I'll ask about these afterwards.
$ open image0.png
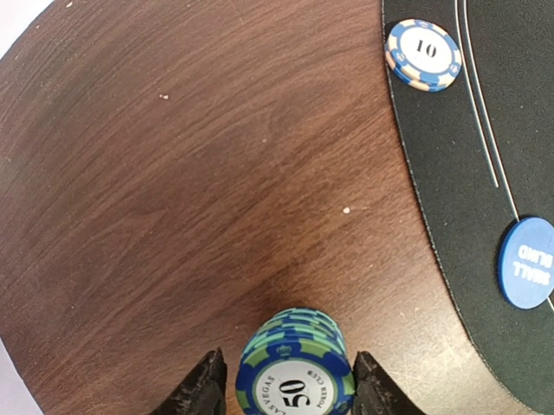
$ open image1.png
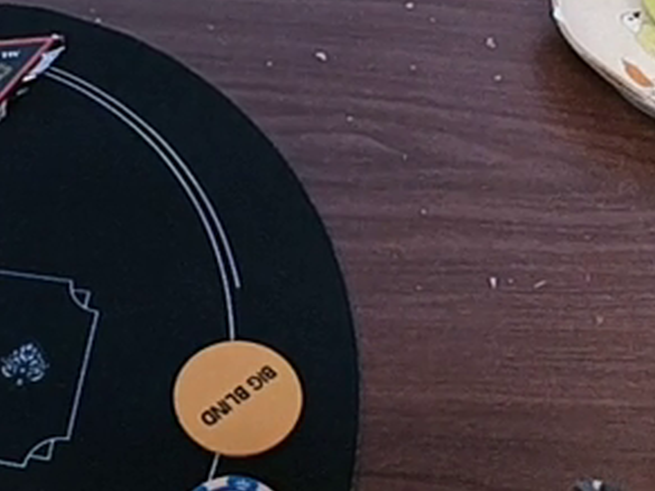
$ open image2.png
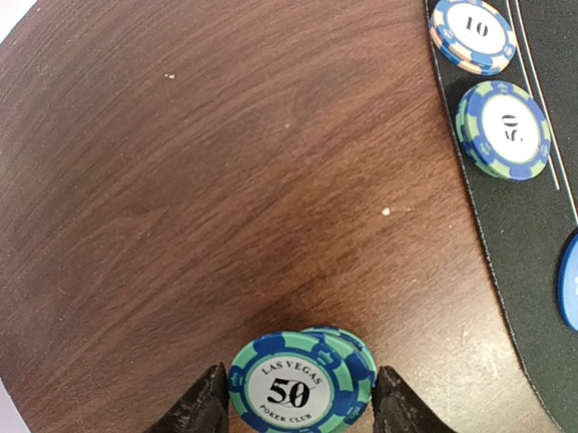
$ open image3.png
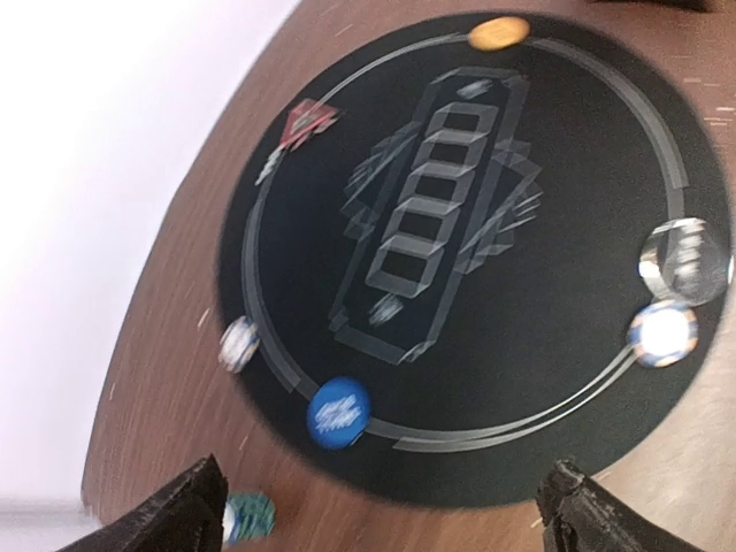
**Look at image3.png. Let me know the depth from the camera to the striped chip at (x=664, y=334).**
approx. 19.6 centimeters

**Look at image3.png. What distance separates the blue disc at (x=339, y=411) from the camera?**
approx. 28.1 centimeters

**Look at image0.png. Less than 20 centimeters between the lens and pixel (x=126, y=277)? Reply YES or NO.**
YES

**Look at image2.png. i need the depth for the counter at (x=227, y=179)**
approx. 11.4 centimeters

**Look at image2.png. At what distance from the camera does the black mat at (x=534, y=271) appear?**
approx. 9.7 centimeters

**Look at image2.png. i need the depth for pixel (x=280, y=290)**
approx. 11.0 centimeters

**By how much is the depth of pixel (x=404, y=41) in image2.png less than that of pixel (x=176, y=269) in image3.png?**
32.4 centimeters

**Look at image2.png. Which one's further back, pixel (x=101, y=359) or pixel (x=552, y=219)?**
pixel (x=101, y=359)

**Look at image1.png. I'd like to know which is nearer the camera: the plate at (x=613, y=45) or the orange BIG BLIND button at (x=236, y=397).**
the orange BIG BLIND button

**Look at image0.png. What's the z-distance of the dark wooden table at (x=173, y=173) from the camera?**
approx. 13.6 centimeters

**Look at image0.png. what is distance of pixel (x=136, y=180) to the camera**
approx. 13.7 centimeters

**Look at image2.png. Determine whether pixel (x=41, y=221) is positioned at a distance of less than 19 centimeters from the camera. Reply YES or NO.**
YES

